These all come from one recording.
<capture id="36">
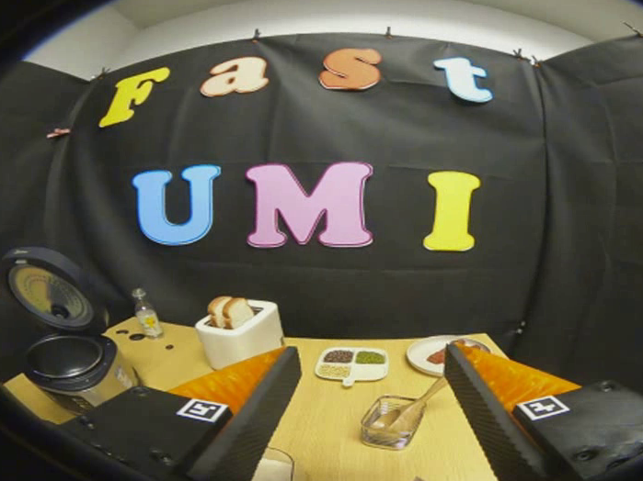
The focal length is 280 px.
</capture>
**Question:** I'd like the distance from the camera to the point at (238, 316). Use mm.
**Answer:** 548

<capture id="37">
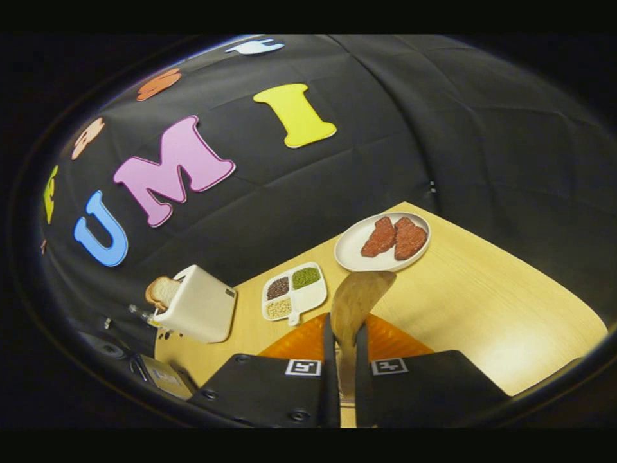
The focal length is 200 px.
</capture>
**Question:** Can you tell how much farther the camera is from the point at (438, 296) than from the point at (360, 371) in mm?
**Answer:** 141

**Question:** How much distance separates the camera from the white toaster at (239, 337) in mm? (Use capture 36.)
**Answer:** 501

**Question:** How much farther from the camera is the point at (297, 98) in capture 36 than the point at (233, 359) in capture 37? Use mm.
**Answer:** 651

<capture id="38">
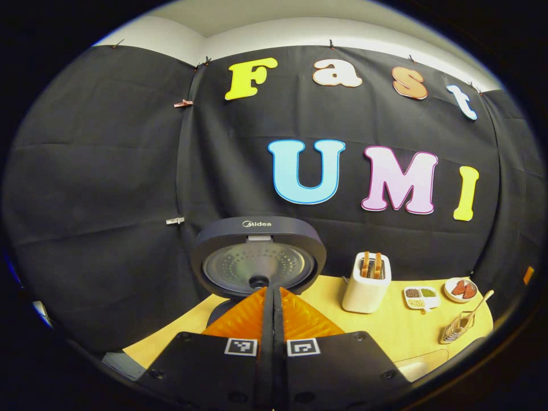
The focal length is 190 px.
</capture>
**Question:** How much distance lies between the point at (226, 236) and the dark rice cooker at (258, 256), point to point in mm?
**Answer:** 100

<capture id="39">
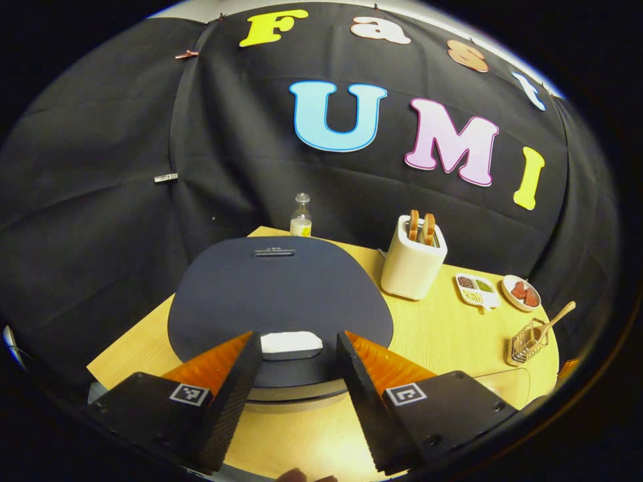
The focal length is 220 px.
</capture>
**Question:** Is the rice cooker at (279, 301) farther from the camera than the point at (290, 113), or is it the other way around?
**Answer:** point at (290, 113)

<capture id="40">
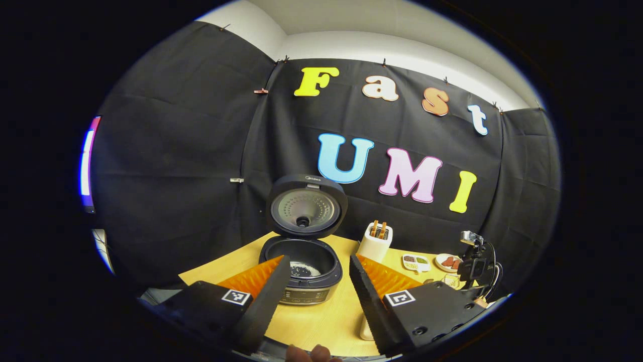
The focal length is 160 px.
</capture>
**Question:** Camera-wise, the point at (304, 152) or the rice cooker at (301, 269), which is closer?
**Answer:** rice cooker at (301, 269)

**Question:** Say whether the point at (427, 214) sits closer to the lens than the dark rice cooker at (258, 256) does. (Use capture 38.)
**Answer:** no

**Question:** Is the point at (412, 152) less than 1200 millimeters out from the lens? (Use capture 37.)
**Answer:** yes

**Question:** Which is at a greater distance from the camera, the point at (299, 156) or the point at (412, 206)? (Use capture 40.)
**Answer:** point at (299, 156)

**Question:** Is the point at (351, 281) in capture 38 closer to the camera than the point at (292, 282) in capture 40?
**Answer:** no

